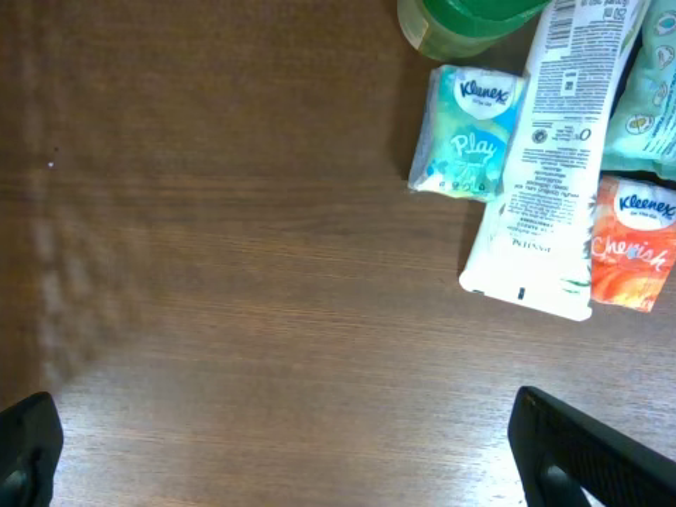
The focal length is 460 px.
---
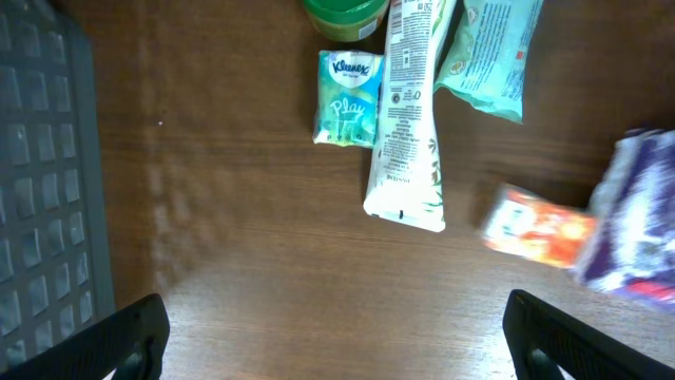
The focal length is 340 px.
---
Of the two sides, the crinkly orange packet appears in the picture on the right.
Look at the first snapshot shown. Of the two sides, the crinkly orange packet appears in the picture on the right.
